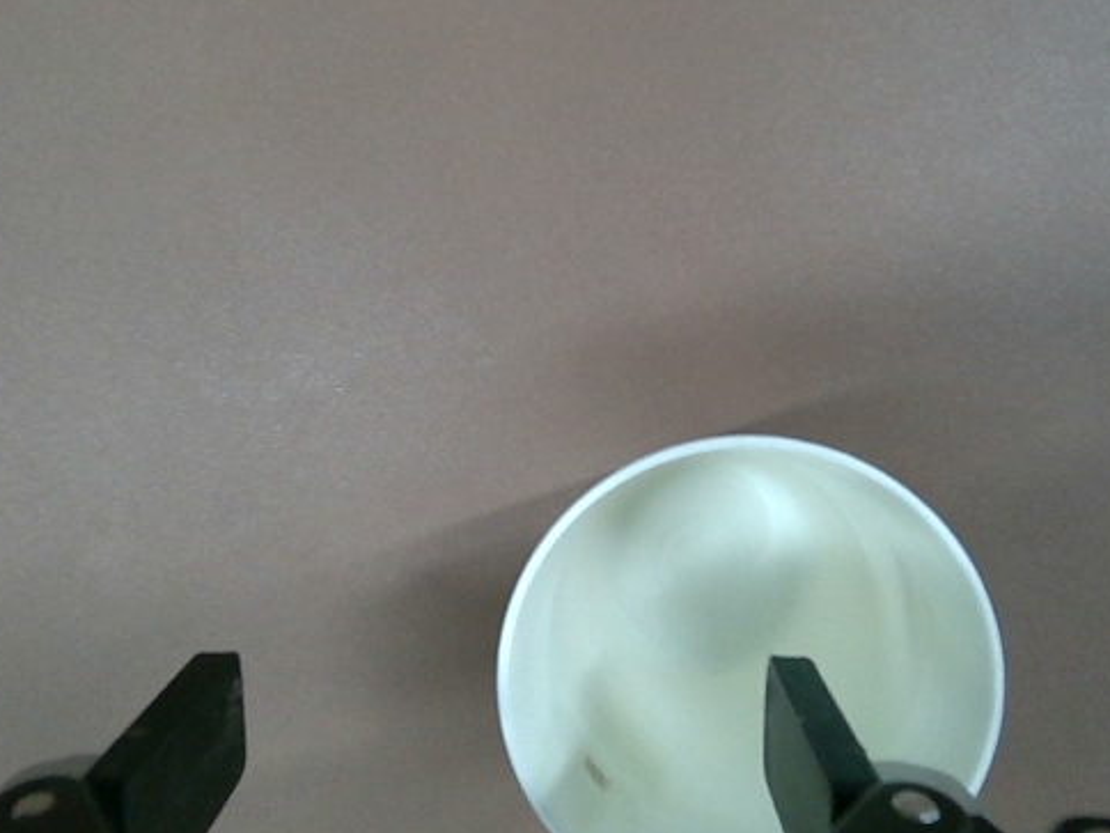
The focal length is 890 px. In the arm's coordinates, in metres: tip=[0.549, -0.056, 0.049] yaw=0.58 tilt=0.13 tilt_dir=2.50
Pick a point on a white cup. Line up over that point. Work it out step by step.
White cup: at (728, 554)
Where the gripper would land: (504, 706)
Gap right in the image ≈ 0.048 m
Gap up in the image ≈ 0.020 m
Image right, in the arm's axes = (cos(yaw), sin(yaw)) = (cos(0.58), sin(0.58)) = (0.836, 0.548)
Image up, in the arm's axes = (-sin(yaw), cos(yaw)) = (-0.548, 0.836)
Move = gap right × image right + gap up × image up = 0.048 × (0.836, 0.548) + 0.020 × (-0.548, 0.836) = (0.029, 0.043) m
Goal = tip + move = (0.549, -0.056) + (0.029, 0.043) = (0.578, -0.013) m
Length of the move = √(0.029² + 0.043²) = 0.052 m
Lined up before moving (within 0.02 m)? 0.052 ≥ 0.02, so no
